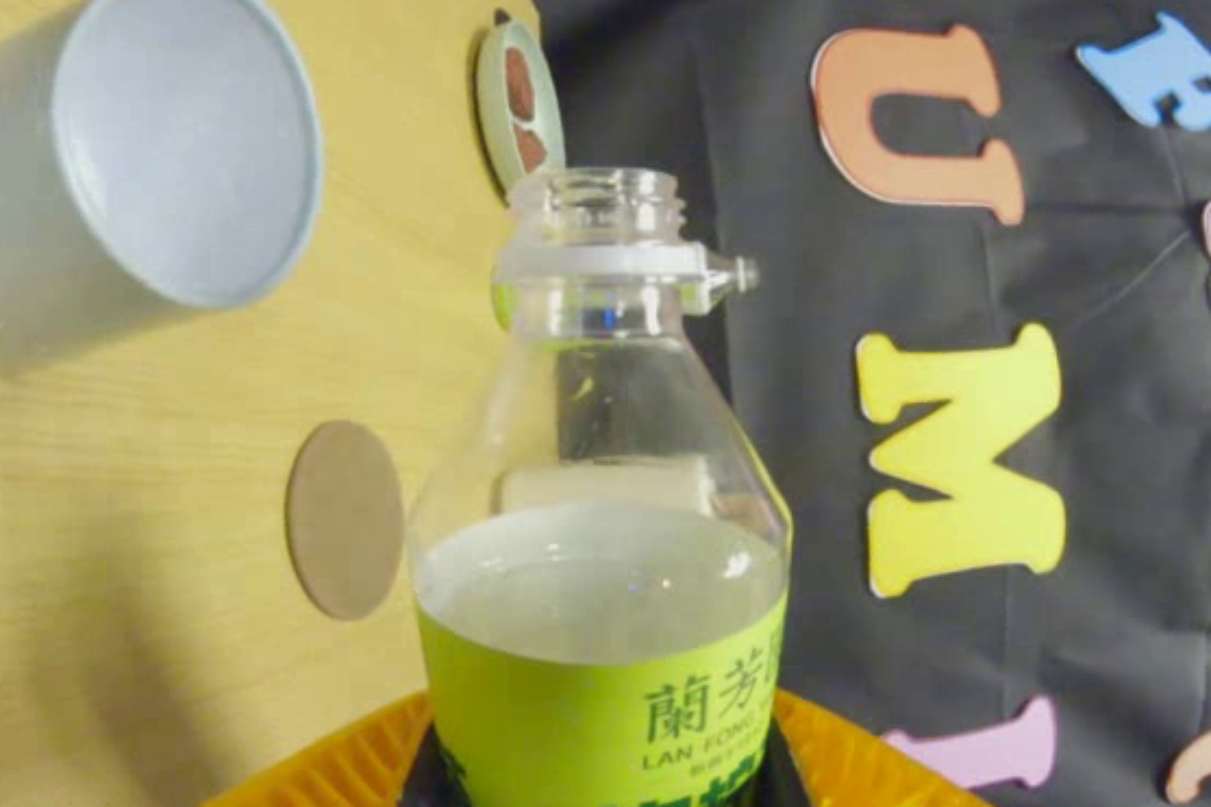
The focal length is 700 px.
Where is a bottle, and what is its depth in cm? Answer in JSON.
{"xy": [598, 516], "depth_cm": 9.8}
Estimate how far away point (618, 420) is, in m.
0.104
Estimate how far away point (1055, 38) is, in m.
0.725
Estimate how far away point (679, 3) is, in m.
0.767
